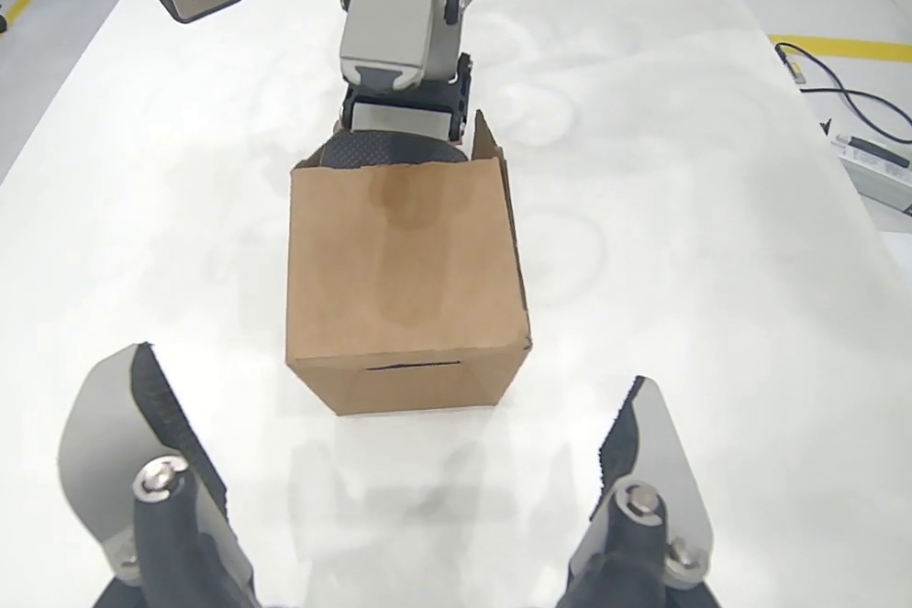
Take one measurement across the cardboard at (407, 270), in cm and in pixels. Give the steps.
Real span: about 8.1 cm
Edges: (287, 288), (517, 254)
Apparent span = sqrt((517 - 287)^2 + (288 - 254)^2) = 232 px
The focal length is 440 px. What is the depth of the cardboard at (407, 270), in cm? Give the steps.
Depth = focal length * real span / apparent span = 440 * 8.1 / 232 = 15.4 cm
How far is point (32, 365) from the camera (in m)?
0.237
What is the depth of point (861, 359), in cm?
21.7
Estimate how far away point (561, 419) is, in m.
0.210
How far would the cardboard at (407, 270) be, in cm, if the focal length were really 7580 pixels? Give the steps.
Depth = focal length * real span / apparent span = 7580 * 8.1 / 232 = 264.6 cm
